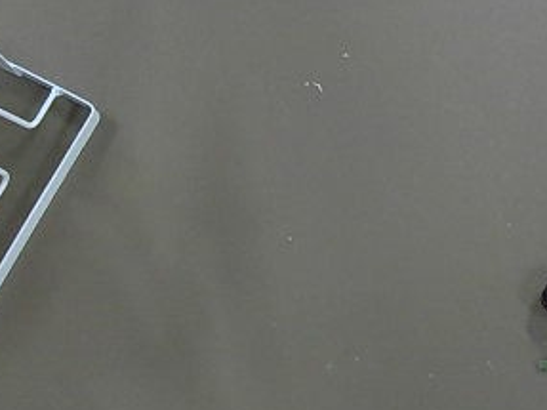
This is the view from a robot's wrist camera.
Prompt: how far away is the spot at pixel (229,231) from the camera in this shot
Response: ~506 mm

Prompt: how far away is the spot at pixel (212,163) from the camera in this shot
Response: ~514 mm

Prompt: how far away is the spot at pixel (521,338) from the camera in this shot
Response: ~487 mm

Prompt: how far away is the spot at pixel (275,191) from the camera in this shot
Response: ~509 mm

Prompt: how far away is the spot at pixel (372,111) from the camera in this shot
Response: ~515 mm

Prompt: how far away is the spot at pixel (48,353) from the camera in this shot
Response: ~499 mm

